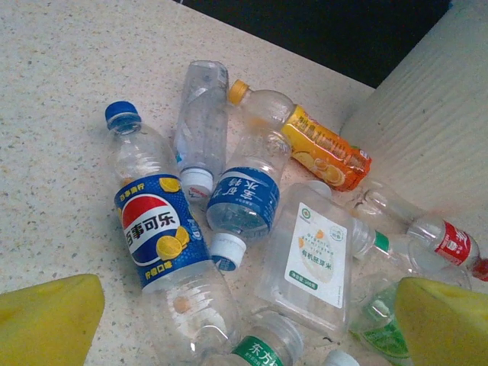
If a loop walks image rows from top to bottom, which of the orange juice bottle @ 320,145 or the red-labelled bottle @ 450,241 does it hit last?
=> the red-labelled bottle
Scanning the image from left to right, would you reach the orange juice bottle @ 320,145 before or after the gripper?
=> after
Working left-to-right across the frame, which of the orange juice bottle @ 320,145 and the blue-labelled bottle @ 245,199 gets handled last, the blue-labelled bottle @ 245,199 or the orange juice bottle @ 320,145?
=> the orange juice bottle
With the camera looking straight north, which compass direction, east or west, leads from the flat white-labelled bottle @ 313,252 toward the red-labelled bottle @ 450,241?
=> east
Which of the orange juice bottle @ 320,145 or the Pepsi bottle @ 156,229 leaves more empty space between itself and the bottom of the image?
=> the orange juice bottle
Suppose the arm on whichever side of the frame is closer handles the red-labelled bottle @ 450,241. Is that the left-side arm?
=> no
